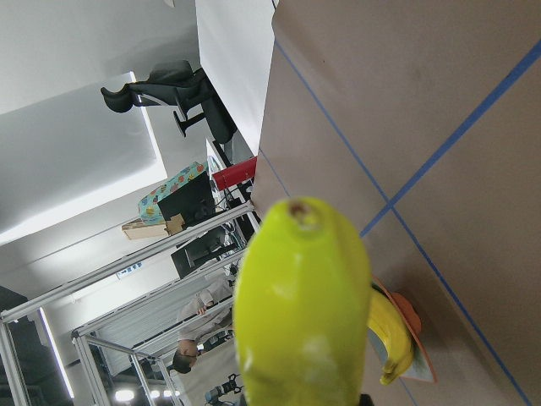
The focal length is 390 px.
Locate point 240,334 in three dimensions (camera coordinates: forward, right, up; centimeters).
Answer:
(10.4, -0.8, -3.5)

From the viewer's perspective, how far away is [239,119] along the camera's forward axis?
156.9 cm

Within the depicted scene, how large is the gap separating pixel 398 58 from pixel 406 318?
1.470 ft

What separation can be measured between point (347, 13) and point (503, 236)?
36.1 centimetres

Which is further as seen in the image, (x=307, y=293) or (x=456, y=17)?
(x=456, y=17)

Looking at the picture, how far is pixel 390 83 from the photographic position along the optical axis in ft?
1.727

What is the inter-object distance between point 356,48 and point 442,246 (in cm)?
31.5

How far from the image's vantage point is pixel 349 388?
0.329 ft

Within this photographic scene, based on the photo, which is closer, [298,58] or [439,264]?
[439,264]

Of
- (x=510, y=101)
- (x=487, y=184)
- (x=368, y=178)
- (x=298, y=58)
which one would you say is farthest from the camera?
(x=298, y=58)

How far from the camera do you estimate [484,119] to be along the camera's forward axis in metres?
0.419

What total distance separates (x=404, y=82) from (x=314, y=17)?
0.213 meters

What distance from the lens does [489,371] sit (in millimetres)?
597

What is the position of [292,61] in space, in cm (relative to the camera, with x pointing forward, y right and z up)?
(74.8, 4.1, 26.9)

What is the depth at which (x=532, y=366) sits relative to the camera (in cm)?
51.0

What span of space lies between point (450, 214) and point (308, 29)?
0.377 metres

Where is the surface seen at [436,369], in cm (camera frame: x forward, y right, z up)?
(74.4, 31.7, -32.0)

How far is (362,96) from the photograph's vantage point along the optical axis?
0.597m

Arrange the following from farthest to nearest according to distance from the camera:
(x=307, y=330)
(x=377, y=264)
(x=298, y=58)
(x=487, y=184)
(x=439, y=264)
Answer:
(x=377, y=264)
(x=298, y=58)
(x=439, y=264)
(x=487, y=184)
(x=307, y=330)

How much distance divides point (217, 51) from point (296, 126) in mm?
762

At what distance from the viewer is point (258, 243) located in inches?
4.18

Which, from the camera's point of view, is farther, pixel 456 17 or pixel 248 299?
pixel 456 17

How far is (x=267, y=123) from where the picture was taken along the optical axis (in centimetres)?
100.2
